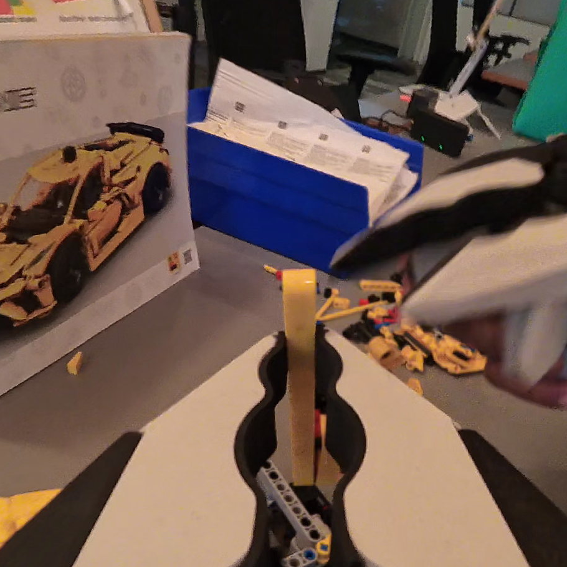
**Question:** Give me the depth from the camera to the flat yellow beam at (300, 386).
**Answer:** ~14.2 cm

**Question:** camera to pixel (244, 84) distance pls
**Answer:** ~67.8 cm

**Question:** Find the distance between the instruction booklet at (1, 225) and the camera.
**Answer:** ~31.2 cm

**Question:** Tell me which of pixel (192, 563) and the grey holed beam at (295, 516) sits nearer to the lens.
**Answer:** pixel (192, 563)

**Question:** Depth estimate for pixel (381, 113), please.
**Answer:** ~129.1 cm

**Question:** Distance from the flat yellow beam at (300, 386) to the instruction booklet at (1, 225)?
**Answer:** ~24.5 cm

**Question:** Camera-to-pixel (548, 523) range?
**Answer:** ~6.9 cm

